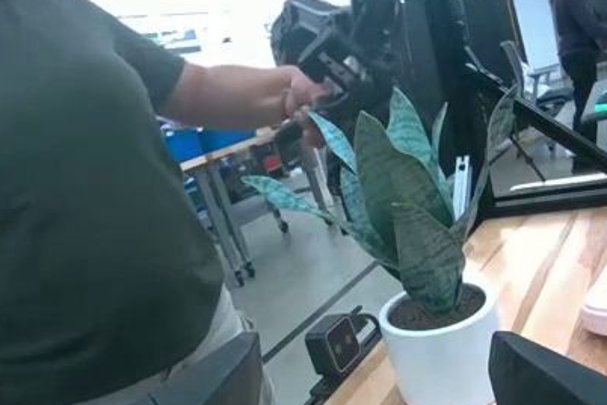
In a straight line, how far is the potted plant from the fingertips?
22.1 cm

How should I move — left/right, up/down — so the gripper aims at the white pot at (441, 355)?
right: 7.0 cm and down: 13.3 cm

how much do we shift the wrist sideways to center the fingers on the dark green shirt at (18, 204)
left: 27.7 cm

Going 39 cm along the direction the fingers point: short of the dark green shirt still?
no

From the camera, how far is the white pot?
36.0 cm

